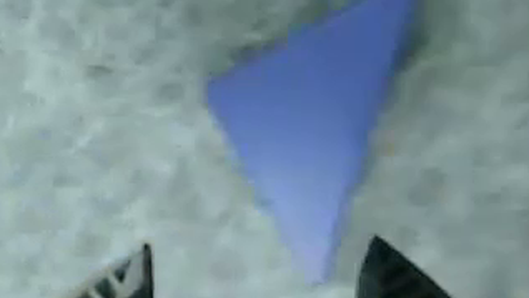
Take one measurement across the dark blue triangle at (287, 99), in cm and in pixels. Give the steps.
Actual span ≈ 3.1 cm
Edge pixels: (219, 75), (372, 130)
Apparent span = sqrt((372 - 219)^2 + (130 - 75)^2) = 163 px
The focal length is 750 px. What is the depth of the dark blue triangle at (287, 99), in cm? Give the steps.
Depth = focal length * actual span / apparent span = 750 * 3.1 / 163 = 14.3 cm
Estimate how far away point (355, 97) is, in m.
0.141
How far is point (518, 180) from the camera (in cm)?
14.7
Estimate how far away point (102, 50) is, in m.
0.151
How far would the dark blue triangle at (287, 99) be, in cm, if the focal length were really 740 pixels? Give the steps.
Depth = focal length * actual span / apparent span = 740 * 3.1 / 163 = 14.1 cm
